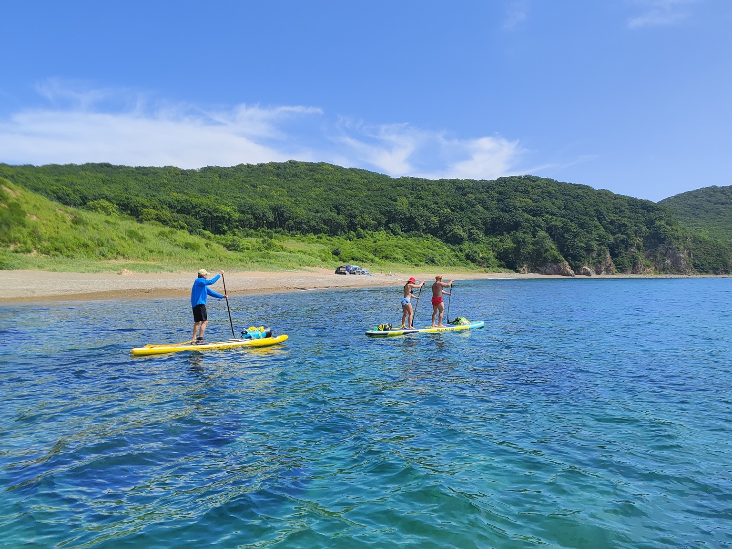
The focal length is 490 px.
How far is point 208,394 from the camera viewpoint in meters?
11.1

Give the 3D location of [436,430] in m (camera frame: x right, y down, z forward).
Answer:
(1.29, 2.81, 8.76)

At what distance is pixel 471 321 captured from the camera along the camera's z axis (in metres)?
25.8

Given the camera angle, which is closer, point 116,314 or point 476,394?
point 476,394

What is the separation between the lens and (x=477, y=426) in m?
8.91

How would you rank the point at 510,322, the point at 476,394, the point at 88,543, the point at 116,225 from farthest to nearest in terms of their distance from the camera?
the point at 116,225 → the point at 510,322 → the point at 476,394 → the point at 88,543

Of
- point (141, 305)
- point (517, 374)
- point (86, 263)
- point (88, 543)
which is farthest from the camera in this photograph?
point (86, 263)

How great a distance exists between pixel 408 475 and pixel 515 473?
154 cm

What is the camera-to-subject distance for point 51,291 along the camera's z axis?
32436 mm

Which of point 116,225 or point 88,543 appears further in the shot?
point 116,225

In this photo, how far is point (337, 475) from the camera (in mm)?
6842

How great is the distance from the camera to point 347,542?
5.18 meters

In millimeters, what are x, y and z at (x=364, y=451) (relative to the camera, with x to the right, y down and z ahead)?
(-8, 2805, 7752)

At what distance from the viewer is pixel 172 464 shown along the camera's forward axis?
7190mm

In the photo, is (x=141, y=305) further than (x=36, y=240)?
No

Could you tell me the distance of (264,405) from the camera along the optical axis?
10.3 meters

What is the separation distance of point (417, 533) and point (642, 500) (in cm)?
300

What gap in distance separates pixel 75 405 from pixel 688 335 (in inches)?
894

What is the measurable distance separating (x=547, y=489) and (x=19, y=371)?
13.2m

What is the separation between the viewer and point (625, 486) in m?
6.43

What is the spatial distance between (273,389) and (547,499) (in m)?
7.13

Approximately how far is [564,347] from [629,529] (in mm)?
12965

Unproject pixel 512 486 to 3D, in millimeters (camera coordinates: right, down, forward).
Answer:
(1979, 2861, 6507)
